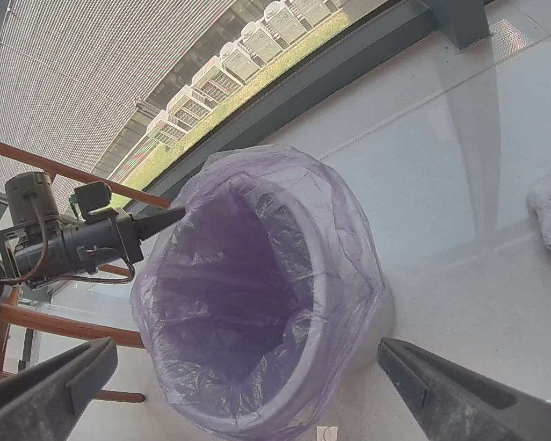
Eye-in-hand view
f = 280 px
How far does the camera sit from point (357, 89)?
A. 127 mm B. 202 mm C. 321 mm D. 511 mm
D
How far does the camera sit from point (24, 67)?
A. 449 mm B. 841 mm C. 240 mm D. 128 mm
A
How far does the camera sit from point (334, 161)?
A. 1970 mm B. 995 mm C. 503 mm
C
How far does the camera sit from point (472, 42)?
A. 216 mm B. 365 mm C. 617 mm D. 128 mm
B
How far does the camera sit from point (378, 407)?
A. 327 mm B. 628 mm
A
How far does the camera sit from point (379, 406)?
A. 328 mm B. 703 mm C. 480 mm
A
